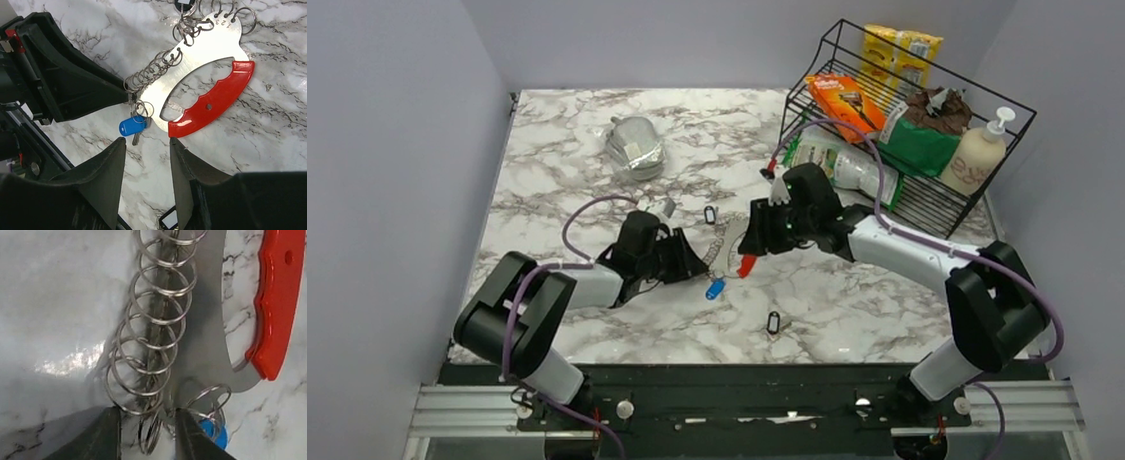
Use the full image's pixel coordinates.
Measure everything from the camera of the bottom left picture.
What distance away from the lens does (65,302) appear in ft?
0.444

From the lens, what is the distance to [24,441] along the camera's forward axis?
132 millimetres

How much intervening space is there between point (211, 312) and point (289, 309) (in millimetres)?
51

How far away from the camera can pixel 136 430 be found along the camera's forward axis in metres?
0.160

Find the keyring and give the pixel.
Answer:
(189,274)

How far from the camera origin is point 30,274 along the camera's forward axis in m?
0.127

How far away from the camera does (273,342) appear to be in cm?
19.7

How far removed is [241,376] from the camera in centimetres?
19.6

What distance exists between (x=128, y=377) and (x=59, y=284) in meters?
0.043

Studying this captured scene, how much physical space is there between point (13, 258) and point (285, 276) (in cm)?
12.8

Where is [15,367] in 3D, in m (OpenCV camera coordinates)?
(-0.042, 0.007, 0.127)

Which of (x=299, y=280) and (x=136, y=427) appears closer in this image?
(x=136, y=427)

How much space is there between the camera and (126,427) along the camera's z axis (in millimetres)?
157

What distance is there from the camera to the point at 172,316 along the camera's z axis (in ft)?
0.528

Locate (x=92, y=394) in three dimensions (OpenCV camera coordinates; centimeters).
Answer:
(-2.2, 1.8, 14.6)

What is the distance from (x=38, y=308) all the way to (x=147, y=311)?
0.042m

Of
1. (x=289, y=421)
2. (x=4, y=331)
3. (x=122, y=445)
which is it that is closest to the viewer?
(x=4, y=331)

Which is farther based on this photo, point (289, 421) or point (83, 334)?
point (289, 421)
